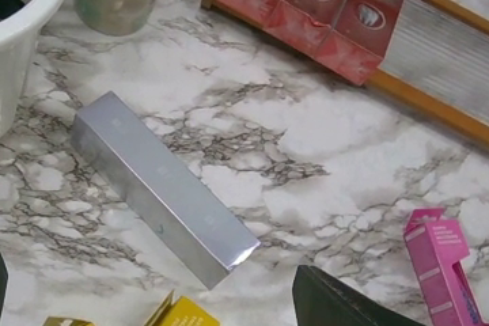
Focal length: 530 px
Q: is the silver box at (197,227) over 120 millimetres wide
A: Nope.
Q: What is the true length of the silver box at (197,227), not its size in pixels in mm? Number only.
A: 166
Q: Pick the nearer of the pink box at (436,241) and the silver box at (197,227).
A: silver box
